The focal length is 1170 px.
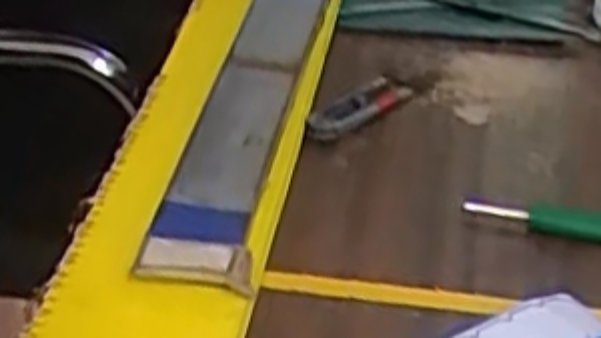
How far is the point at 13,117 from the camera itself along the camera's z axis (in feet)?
2.667

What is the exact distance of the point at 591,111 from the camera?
0.623 m

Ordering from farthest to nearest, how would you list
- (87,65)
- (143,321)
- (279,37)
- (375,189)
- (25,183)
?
(25,183) > (87,65) > (279,37) > (375,189) > (143,321)

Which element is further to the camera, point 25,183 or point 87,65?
point 25,183

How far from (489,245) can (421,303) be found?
2.14 inches

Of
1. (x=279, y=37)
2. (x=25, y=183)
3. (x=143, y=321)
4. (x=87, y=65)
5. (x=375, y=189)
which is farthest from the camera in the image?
(x=25, y=183)

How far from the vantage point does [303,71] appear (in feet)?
1.966

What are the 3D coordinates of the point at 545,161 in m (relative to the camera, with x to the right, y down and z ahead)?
(0.121, -0.004, 0.579)

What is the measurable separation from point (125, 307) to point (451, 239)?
155 millimetres

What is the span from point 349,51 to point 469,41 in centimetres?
7.3

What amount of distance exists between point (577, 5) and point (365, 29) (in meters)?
0.127

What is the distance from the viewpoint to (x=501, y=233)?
528 mm

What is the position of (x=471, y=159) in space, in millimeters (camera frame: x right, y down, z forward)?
(86, -5, 587)

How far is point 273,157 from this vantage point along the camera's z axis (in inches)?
21.48

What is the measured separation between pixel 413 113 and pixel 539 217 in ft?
0.374

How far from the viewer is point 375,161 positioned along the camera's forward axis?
1.901ft

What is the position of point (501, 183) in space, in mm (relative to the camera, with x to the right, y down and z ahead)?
(99, 7, 574)

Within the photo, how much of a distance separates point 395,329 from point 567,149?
6.47 inches

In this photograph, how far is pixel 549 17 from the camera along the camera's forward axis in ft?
2.244

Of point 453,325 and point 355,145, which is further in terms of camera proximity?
point 355,145

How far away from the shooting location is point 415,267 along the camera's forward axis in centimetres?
50.7

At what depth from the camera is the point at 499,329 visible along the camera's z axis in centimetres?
45.8

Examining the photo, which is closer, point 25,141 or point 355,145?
point 355,145
